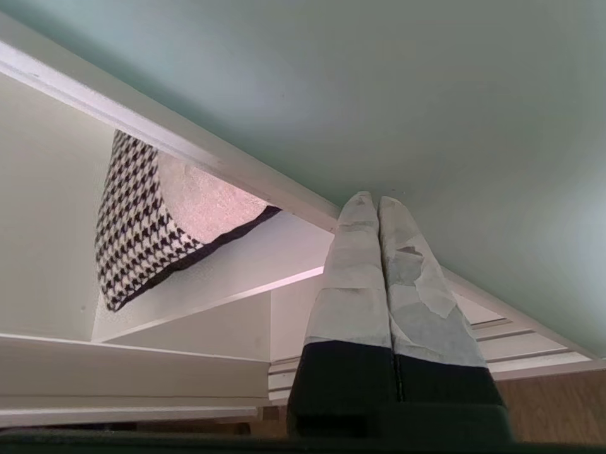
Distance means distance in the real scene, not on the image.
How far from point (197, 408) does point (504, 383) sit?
2.086 feet

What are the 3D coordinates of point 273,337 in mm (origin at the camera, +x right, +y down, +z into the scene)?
(-76, 288, 1073)

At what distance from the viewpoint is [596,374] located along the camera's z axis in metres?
0.66

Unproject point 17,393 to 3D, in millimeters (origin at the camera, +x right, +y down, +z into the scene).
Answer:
(-437, 256, 658)

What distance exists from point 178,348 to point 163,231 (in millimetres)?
469

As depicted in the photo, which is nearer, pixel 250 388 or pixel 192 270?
pixel 192 270

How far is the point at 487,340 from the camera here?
0.73m

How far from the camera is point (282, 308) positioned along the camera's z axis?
3.539ft

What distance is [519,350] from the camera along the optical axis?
68.8 centimetres

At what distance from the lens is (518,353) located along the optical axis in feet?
2.26

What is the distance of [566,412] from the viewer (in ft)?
2.22

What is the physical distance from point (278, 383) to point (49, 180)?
26.44 inches

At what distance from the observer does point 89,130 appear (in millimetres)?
836

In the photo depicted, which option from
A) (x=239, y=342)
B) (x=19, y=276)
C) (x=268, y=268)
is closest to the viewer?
(x=268, y=268)

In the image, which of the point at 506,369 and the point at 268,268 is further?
the point at 506,369

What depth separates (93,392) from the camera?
738mm

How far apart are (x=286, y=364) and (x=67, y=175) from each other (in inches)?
25.08
